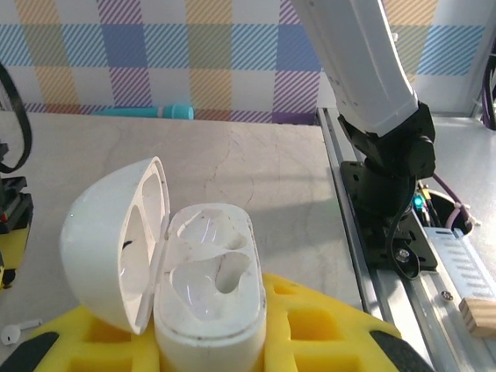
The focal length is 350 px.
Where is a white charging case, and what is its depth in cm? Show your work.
Location: (208, 291)
Opposite edges: (78, 197), (264, 331)
Apparent span = √((264 - 78)² + (331 - 197)²) = 229 px
Physical span ≈ 4.2 cm
Depth = focal length · physical span / apparent span = 350 · 4.2 / 229 = 6.4 cm
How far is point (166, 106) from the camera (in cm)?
75.7
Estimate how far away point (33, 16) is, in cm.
69.9
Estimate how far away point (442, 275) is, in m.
0.352
